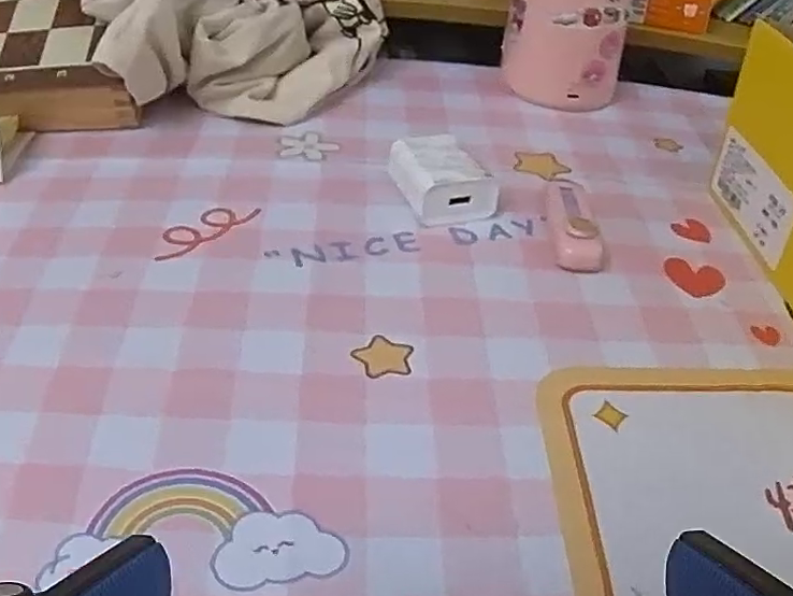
Of the two objects the white charger and the pink cylinder, which is shorter lengthwise in real life?
=> The white charger.
How do I get the white charger at (445, 185) to the location of the pink cylinder at (564, 39)? Answer in camera directions: left/right, up/down, forward/back.
=> 85 mm to the right, 127 mm up, 107 mm forward.
